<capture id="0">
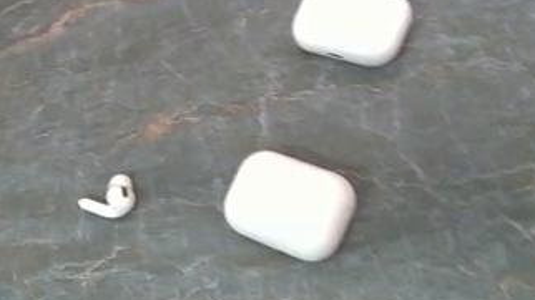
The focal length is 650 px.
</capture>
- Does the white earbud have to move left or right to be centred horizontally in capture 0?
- Right
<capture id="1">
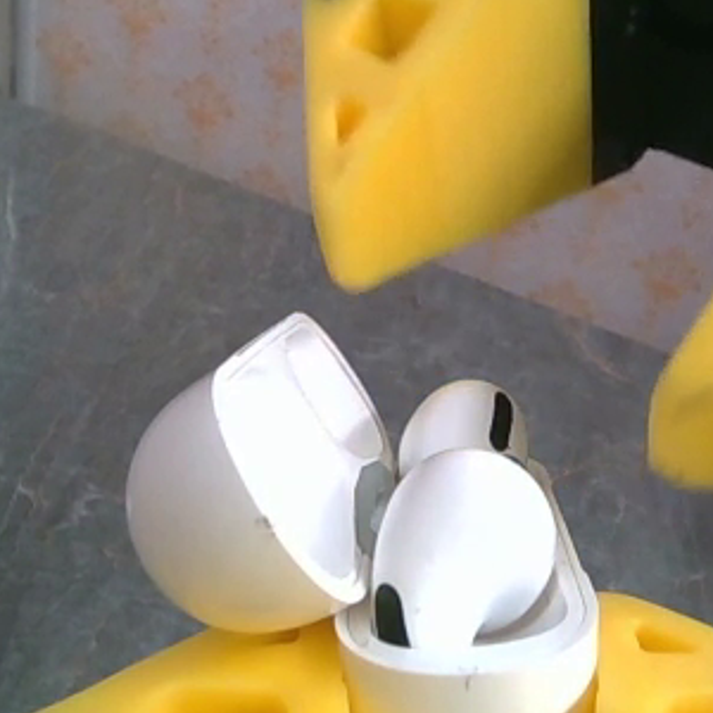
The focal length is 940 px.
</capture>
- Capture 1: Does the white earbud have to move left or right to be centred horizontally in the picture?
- Left
